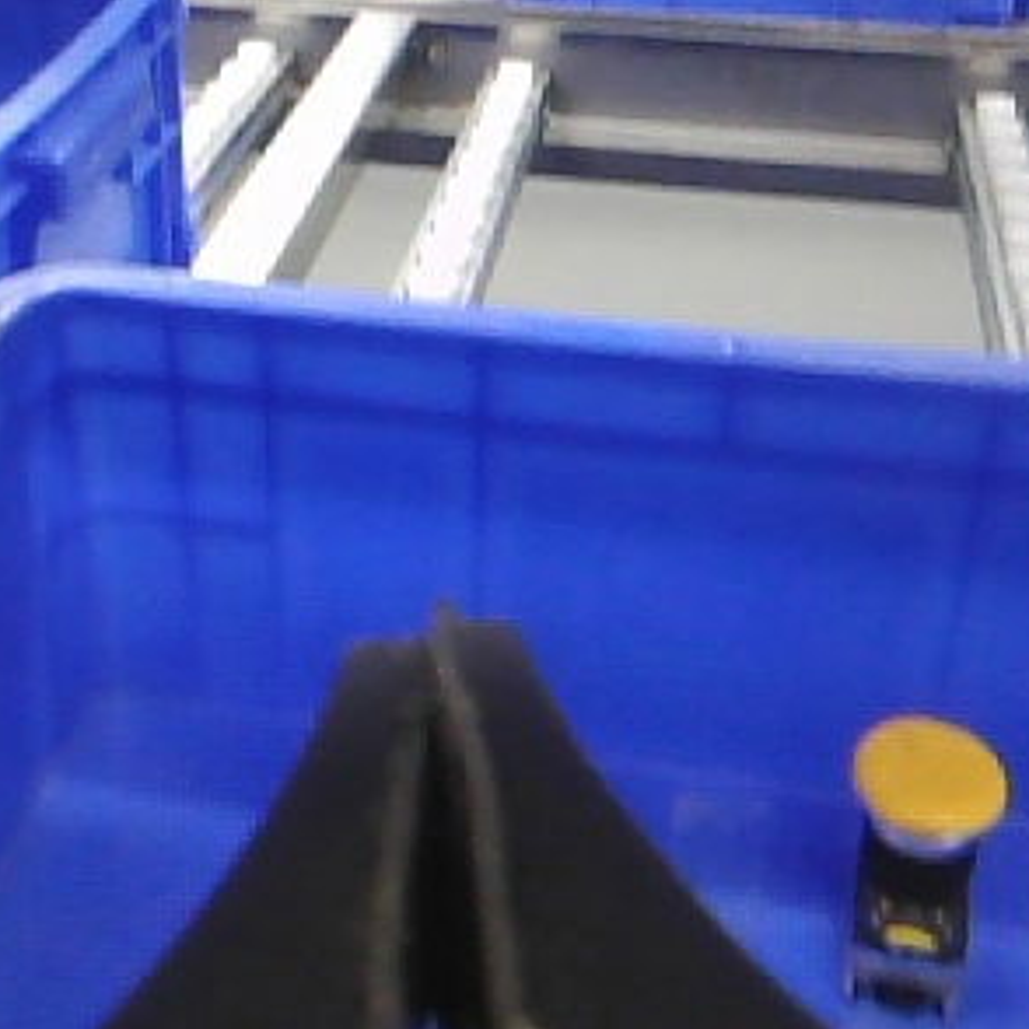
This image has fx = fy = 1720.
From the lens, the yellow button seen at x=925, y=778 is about 44.4 centimetres away.
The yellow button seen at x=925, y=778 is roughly 3.8 centimetres across.
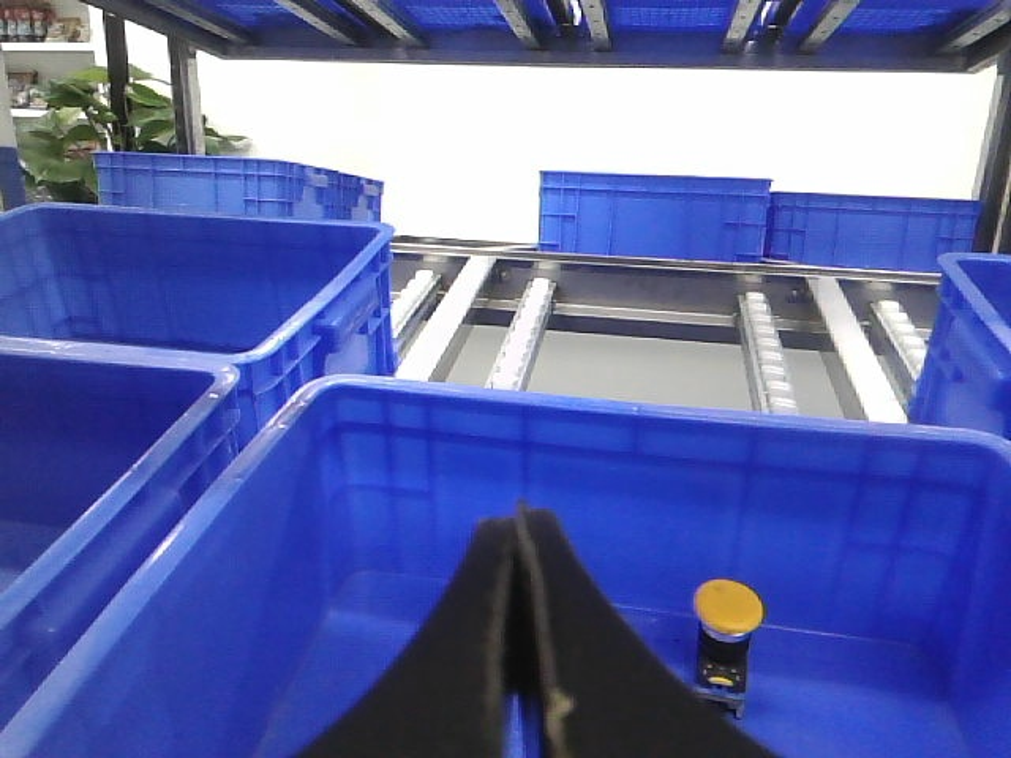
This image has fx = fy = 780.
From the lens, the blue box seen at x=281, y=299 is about 86.0 centimetres away.
